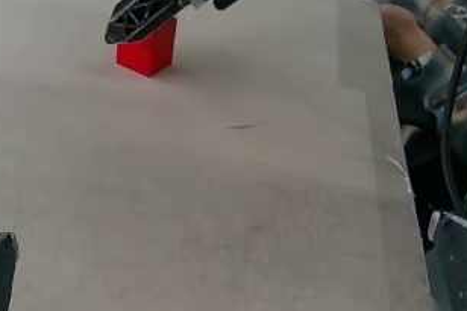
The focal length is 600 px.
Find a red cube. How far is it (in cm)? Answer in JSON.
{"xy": [149, 55], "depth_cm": 41.6}
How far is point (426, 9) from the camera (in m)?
0.77
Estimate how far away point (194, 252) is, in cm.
29.0
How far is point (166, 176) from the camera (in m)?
0.33
